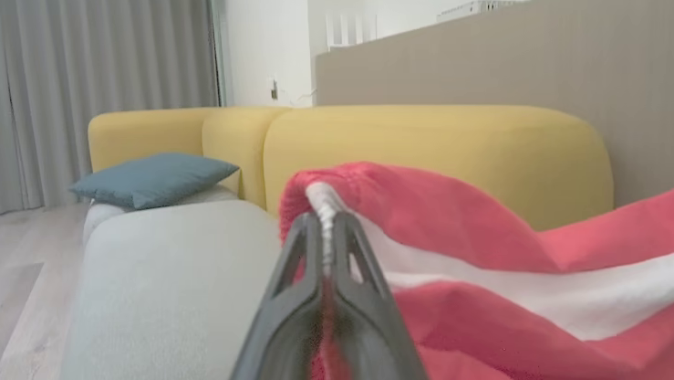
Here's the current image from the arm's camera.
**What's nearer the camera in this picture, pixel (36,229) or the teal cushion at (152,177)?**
the teal cushion at (152,177)

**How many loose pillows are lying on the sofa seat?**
One pillow

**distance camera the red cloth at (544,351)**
around 13 cm

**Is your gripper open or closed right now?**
Your gripper is closed on the edge of the fabric.

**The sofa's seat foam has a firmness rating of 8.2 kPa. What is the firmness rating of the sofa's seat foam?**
The seat foam has a firmness rating of 8.2 kPa.

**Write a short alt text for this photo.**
A gripper holds the edge of a red and white cloth in front of a sofa with a yellow back.

